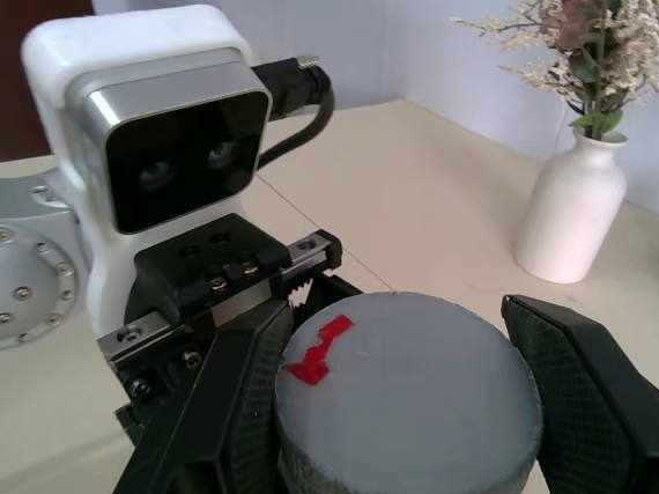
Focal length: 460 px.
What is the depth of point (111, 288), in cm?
13.7
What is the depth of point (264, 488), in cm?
7.4
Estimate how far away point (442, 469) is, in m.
0.069
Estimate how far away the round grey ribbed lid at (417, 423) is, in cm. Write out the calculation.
Physical span ≈ 4.4 cm
Endpoints: (279, 423), (542, 423)
Span in pixels = 542 − 279 = 263 px
Depth = focal length × physical span / span in pixels = 460 × 4.4 / 263 = 7.7 cm
